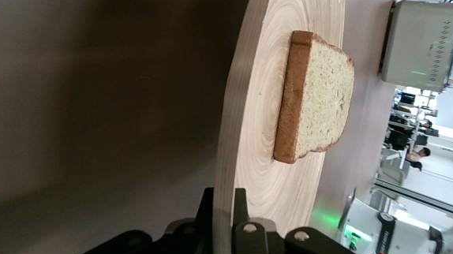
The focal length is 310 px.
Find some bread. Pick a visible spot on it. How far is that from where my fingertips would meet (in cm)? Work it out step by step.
Where the fingertips would meet: pixel (226, 205), depth ≈ 16.4 cm
Bread: pixel (316, 97), depth ≈ 25.8 cm
Forward = object depth - fingertip depth = 25.8 - 16.4 = 9.4 cm
Right of the fingertips ≈ 7.0 cm
Down from the fingertips ≈ -5.6 cm
Total distance = sqrt(forward^2 + right^2 + down^2) = sqrt(9.4^2 + 7.0^2 + (-5.6)^2) = 13.0 cm
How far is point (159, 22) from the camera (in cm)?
18.1
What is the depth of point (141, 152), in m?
0.19
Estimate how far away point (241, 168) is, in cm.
19.2
